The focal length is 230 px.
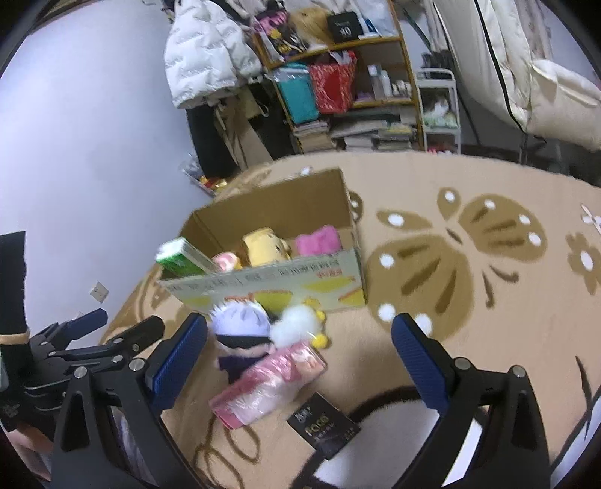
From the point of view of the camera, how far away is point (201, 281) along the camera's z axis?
0.236m

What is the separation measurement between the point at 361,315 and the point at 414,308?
65 millimetres

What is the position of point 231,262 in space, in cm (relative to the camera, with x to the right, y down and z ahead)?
(-9.3, 1.7, 30.9)

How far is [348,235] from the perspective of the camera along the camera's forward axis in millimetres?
347

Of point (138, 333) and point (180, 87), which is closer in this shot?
point (138, 333)

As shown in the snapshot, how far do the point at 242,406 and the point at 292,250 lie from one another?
240 mm

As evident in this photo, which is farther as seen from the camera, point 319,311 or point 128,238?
point 128,238

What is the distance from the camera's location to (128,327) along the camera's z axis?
1.269ft

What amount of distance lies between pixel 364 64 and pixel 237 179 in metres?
0.898

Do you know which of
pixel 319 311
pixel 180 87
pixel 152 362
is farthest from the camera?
pixel 180 87

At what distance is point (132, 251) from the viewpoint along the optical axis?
3.379 ft

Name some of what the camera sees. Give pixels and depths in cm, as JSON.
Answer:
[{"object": "white-haired doll", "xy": [240, 334], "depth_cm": 23.7}, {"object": "open cardboard box", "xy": [271, 285], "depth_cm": 23.6}, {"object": "pink plush", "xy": [317, 240], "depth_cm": 29.7}, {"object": "yellow plush", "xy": [265, 248], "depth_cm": 31.0}, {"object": "white fluffy plush", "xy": [300, 323], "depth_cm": 23.3}, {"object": "pink plastic-wrapped pack", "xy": [262, 383], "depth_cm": 21.4}]

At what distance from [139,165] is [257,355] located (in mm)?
1244

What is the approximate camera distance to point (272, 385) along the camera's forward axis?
213 millimetres

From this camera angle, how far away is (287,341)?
229 mm

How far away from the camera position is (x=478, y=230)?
27.2cm

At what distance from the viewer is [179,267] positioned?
10.09 inches

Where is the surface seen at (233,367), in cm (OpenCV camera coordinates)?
(-7.6, 13.5, 23.5)
